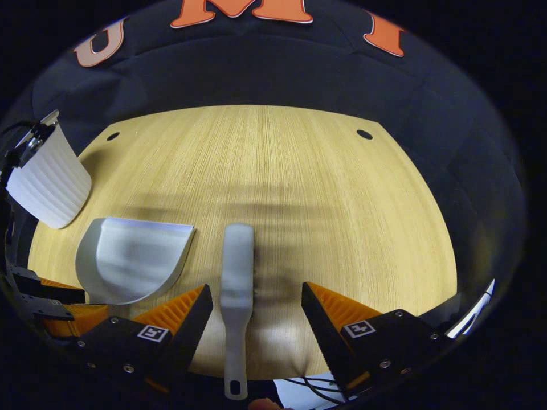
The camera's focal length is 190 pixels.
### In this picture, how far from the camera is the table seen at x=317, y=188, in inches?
12.2 inches.

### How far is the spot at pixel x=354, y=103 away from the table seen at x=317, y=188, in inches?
18.6 inches.

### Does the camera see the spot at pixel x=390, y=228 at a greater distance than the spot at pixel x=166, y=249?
Yes.

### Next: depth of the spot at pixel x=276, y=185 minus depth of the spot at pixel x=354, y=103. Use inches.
-7.8 inches.

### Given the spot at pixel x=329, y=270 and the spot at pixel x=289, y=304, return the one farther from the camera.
The spot at pixel x=329, y=270.

